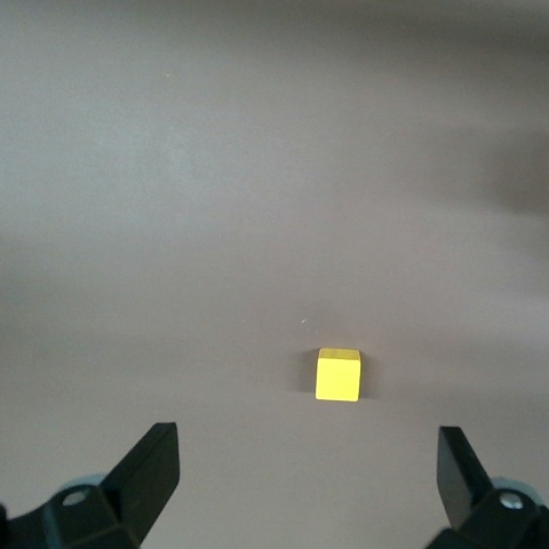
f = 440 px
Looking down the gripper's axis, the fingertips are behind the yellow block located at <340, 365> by 0.34 metres.
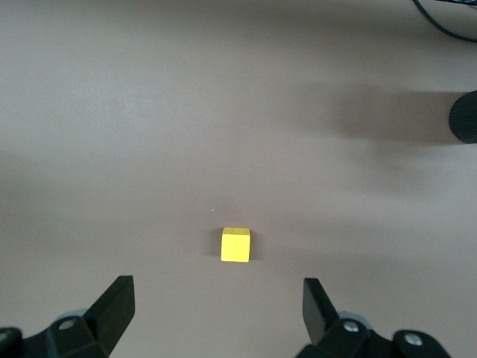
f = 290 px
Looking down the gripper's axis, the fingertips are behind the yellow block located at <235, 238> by 0.33 metres.
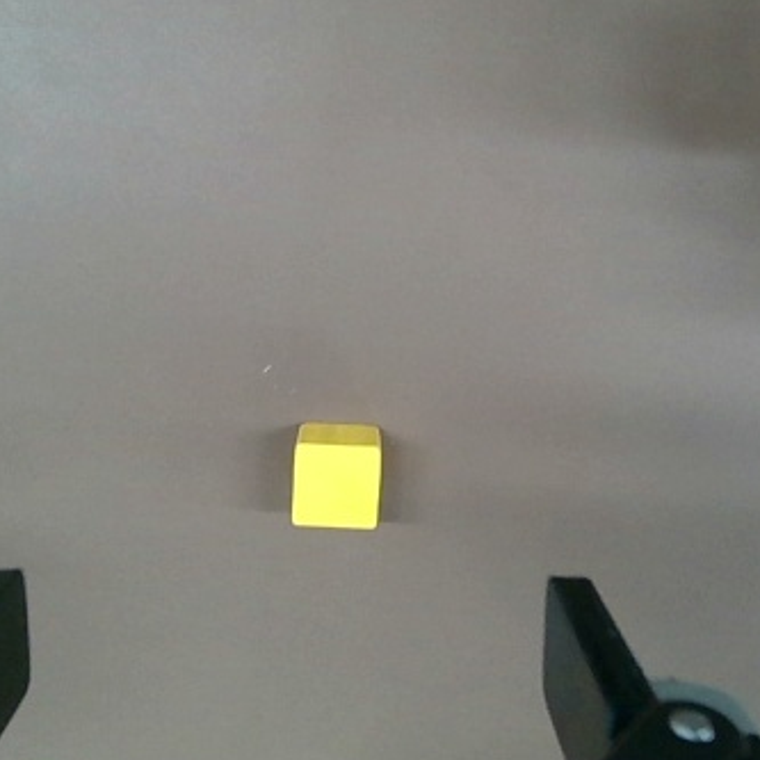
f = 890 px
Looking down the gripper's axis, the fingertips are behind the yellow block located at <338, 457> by 0.33 metres.
